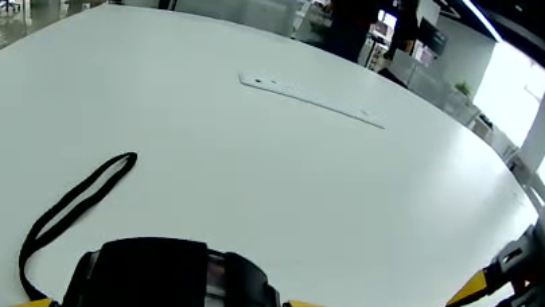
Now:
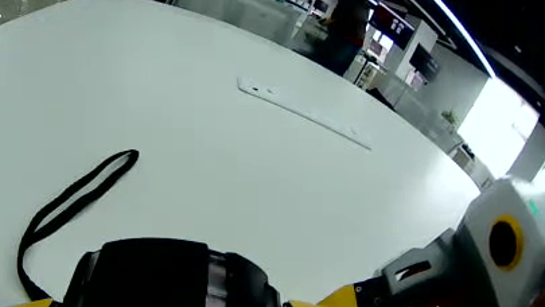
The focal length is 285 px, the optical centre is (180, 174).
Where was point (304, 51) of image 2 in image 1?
[313, 41]
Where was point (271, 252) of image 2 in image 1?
[280, 242]
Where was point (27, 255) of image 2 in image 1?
[29, 262]
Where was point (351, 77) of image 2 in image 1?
[362, 61]
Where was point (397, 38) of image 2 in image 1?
[400, 15]
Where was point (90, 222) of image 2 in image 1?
[91, 225]
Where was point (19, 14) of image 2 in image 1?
[21, 36]
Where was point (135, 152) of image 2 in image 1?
[133, 155]
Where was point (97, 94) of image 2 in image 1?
[97, 104]
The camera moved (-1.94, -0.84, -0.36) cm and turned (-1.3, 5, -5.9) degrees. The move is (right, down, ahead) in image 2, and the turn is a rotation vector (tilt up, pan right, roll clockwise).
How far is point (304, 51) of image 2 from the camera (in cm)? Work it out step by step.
In image 1: (313, 41)
Lens distortion: too large to triangulate
Estimated depth: about 289.5 cm
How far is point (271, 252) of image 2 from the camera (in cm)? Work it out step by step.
In image 1: (280, 242)
Lens distortion: too large to triangulate
Estimated depth: about 21.0 cm
